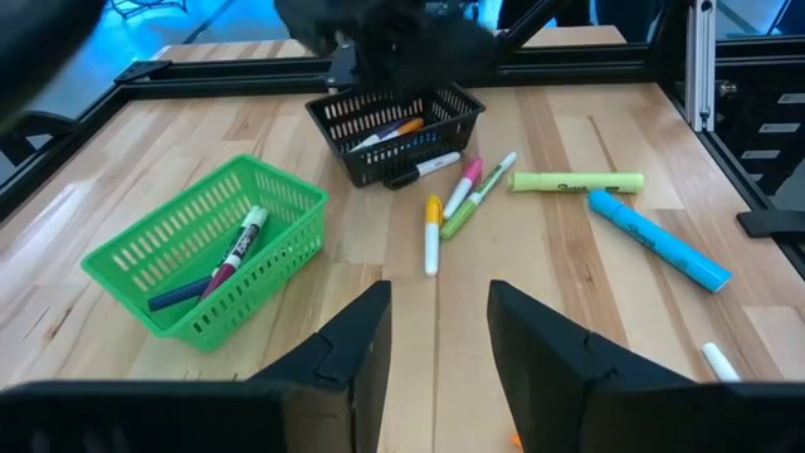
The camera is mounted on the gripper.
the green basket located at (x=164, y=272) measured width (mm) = 153
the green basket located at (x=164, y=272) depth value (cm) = 33.8
